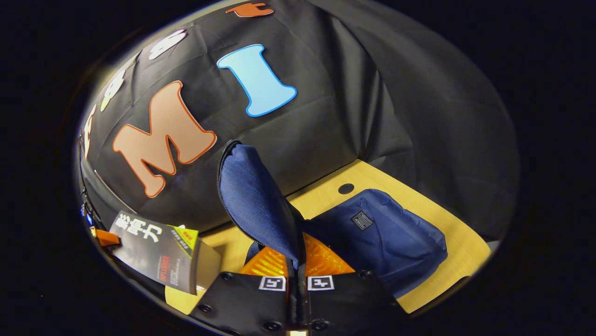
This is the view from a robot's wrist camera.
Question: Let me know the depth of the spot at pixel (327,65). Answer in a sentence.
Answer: The estimated depth of the spot at pixel (327,65) from the camera is 0.34 m.

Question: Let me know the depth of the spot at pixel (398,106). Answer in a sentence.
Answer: The estimated depth of the spot at pixel (398,106) from the camera is 0.42 m.

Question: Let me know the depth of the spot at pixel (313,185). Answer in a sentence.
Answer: The estimated depth of the spot at pixel (313,185) from the camera is 0.57 m.

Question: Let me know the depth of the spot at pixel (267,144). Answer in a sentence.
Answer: The estimated depth of the spot at pixel (267,144) from the camera is 0.41 m.

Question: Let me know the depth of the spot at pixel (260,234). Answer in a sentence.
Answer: The estimated depth of the spot at pixel (260,234) from the camera is 0.08 m.

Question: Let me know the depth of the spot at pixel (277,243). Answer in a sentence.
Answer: The estimated depth of the spot at pixel (277,243) from the camera is 0.08 m.

